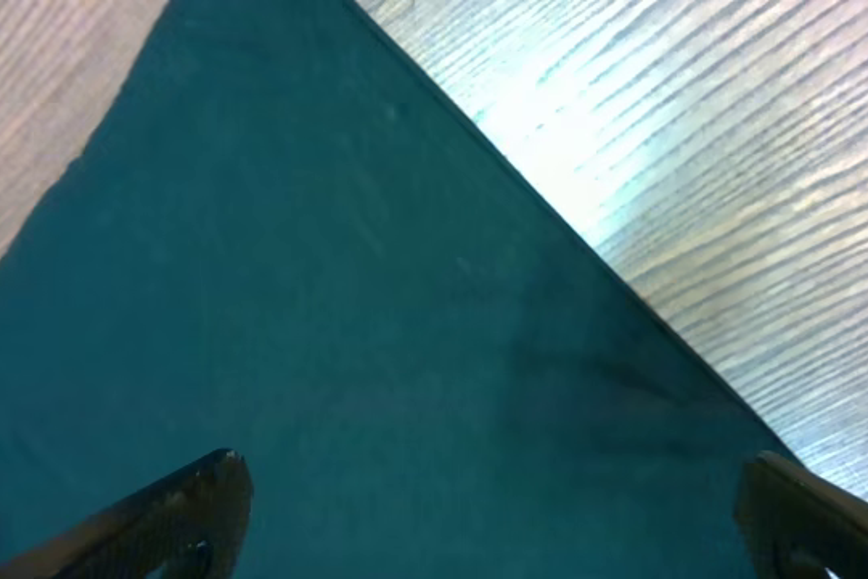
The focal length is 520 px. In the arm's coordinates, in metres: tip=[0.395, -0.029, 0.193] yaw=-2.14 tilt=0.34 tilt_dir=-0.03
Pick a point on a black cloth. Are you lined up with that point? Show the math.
Black cloth: pixel (294, 288)
Spot straight below the gripper: (558, 299)
Gap right in the picture ≈ -0.164 m
Gap up in the picture ≈ 0.001 m
Picture right, in the arm's axes = (cos(yaw), sin(yaw)) = (cos(-2.14), sin(-2.14)) = (-0.539, -0.842)
Picture up, in the arm's axes = (-sin(yaw), cos(yaw)) = (0.842, -0.539)
Move = gap right * picture right + gap up * picture up = -0.164 * (-0.539, -0.842) + 0.001 * (0.842, -0.539) = (0.089, 0.138) m
Target = tip + move = (0.395, -0.029) + (0.089, 0.138) = (0.484, 0.109) m
Distance to move = sqrt(0.089^2 + 0.138^2) = 0.164 m
Lined up (within 0.02 m)? 0.164 >= 0.02, so no
